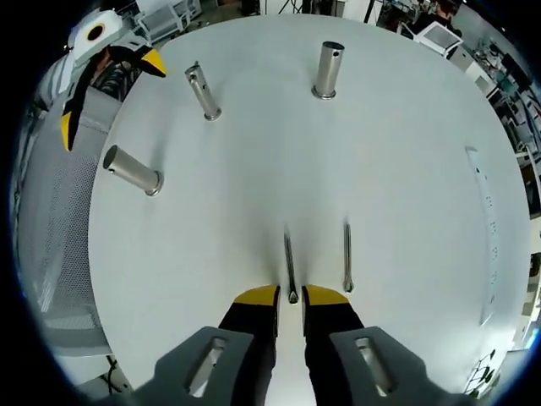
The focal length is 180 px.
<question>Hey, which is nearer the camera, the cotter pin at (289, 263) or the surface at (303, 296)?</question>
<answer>The surface at (303, 296)</answer>
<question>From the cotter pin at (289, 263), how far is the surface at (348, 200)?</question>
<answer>67 millimeters</answer>
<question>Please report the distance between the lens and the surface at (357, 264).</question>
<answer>124 millimeters</answer>
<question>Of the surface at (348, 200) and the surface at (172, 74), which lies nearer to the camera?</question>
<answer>The surface at (348, 200)</answer>
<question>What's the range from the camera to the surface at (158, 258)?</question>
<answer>127 millimeters</answer>
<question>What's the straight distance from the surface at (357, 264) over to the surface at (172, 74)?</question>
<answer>361 millimeters</answer>
